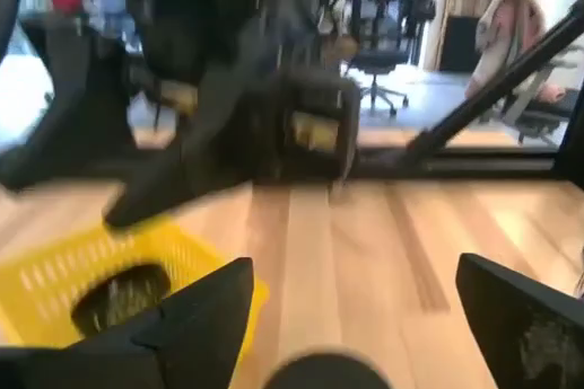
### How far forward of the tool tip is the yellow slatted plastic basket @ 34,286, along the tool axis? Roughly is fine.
0.11 m

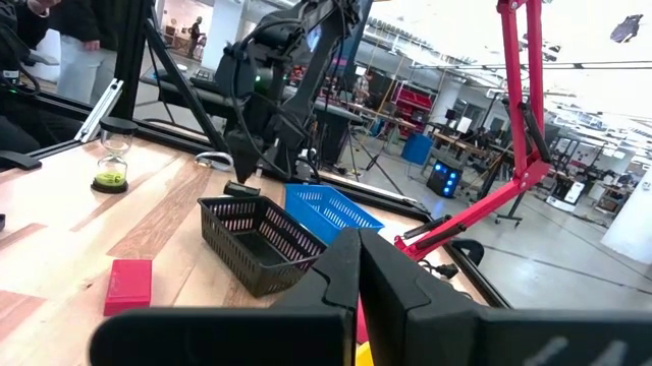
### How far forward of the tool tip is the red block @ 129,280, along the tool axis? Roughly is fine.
0.16 m

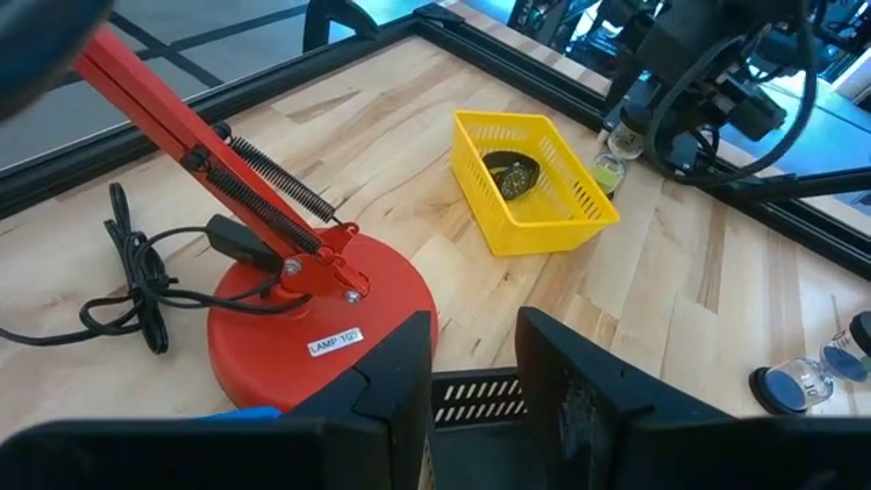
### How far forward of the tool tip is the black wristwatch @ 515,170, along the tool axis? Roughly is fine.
0.33 m

